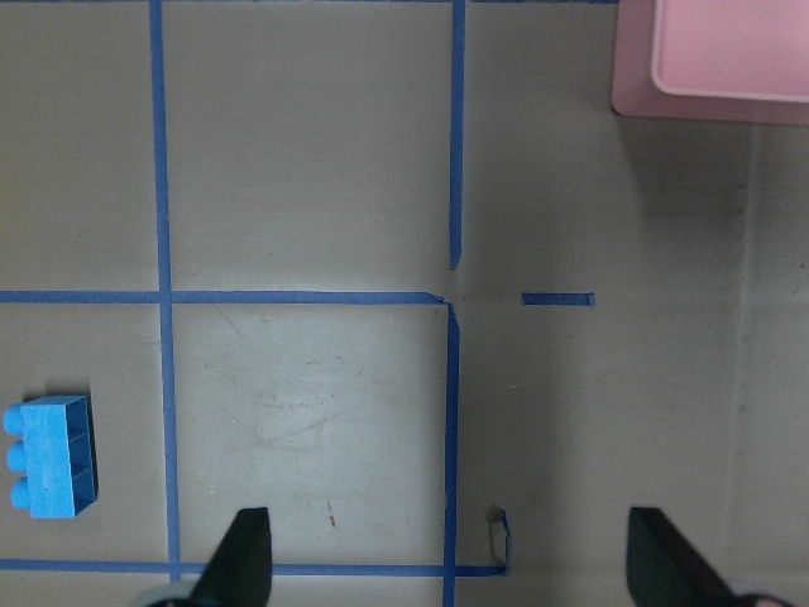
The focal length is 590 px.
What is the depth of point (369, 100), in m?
0.468
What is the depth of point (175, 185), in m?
0.477
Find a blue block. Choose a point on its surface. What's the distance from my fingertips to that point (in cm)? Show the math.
Where the fingertips would meet: at (453, 516), depth ≈ 16.0 cm
Blue block: at (57, 487), depth ≈ 47.2 cm
Forward = object depth - fingertip depth = 47.2 - 16.0 = 31.2 cm
Right of the fingertips ≈ -29.5 cm
Down from the fingertips ≈ 8.9 cm
Distance = sqrt(forward^2 + right^2 + down^2) = sqrt(31.2^2 + (-29.5)^2 + 8.9^2) = 43.9 cm
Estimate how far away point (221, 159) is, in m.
0.474
